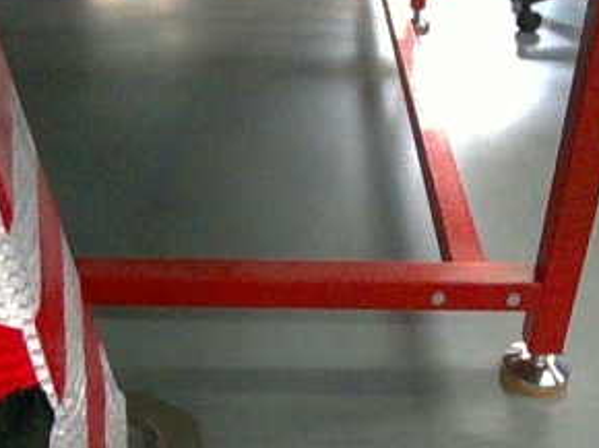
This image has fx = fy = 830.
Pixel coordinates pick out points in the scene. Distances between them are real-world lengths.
Between the point at (525, 19) and the point at (502, 329), the distance is one hundred twenty-five centimetres.
Of the point at (525, 19) and the point at (230, 442), the shallower in depth is the point at (230, 442).
The camera is separated from the point at (405, 436) by eighty-seven centimetres.
The distance between the lens and the point at (391, 199) is one hundred thirty-one centimetres.
The distance between the lens and the point at (383, 391) is ninety-three centimetres.
Measured from the camera, the point at (502, 329) is one hundred three centimetres away.
Taking depth into account, the point at (405, 436) and the point at (391, 199) are fifty-one centimetres apart.
Along the camera's viewing axis, the point at (486, 422) is eighty-nine centimetres out.
